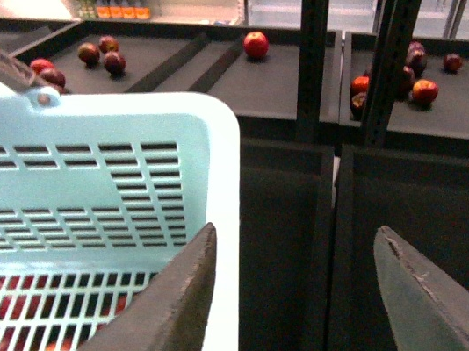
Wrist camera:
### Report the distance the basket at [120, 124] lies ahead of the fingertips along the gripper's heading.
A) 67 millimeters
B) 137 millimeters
B

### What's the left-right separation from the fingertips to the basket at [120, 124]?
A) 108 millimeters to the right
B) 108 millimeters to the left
B

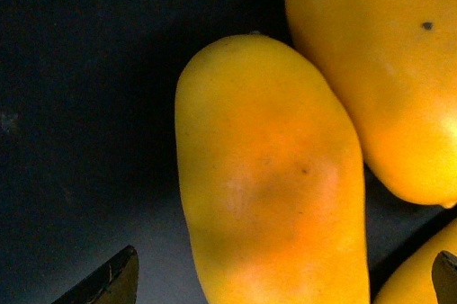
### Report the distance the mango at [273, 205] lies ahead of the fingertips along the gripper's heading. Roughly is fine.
9 millimeters

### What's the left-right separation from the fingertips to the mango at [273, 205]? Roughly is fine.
3 millimeters to the left

